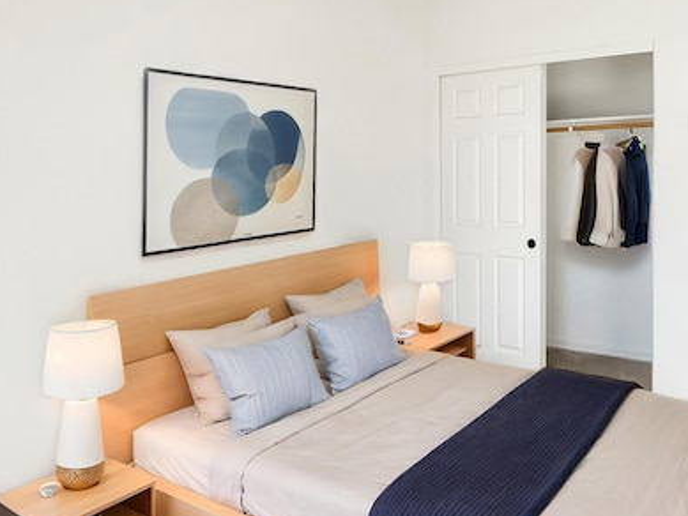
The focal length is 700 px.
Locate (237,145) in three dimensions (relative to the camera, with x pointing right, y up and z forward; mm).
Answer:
(-468, 496, 3145)

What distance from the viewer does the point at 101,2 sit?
2.60 meters

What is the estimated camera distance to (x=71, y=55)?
251 cm

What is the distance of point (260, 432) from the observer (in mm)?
2556

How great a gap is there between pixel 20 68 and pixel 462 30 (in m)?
2.86

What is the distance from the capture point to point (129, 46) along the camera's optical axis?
107 inches

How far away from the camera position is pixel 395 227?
14.3 ft

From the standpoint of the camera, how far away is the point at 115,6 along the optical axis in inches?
104

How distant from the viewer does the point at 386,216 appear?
168 inches

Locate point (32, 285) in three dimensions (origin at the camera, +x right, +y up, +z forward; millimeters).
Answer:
(-1047, -93, 2400)

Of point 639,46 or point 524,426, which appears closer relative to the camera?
point 524,426

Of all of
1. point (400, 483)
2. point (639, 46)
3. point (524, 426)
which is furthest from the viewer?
point (639, 46)

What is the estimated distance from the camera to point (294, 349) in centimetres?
281

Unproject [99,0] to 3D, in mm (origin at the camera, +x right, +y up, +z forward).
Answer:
(-880, 929, 2593)

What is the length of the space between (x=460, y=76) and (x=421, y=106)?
0.31 meters

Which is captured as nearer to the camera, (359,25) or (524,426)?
(524,426)

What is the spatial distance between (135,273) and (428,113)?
249 cm

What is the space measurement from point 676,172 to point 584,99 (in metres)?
1.71

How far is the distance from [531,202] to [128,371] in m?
2.69

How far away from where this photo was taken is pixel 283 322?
3.05m

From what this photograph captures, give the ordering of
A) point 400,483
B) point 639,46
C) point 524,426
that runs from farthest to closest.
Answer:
point 639,46 > point 524,426 > point 400,483

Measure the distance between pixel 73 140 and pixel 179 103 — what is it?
501 mm

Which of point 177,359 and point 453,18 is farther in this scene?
point 453,18
